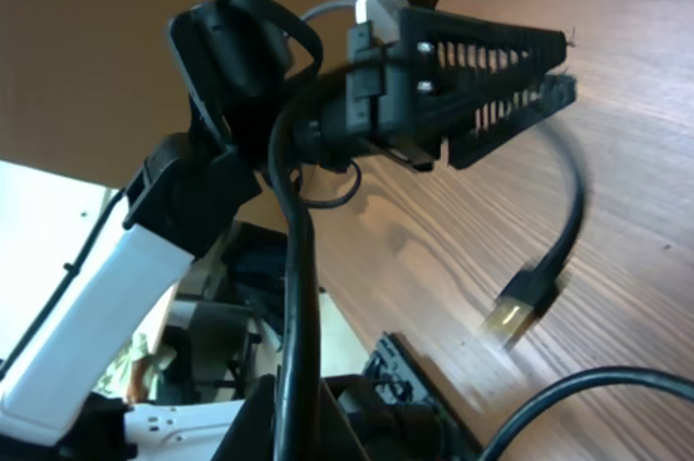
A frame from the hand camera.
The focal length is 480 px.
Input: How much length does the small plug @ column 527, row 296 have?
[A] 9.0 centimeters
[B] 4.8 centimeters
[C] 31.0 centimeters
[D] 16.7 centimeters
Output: A
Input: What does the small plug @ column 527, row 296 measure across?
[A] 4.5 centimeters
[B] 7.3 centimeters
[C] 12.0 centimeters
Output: A
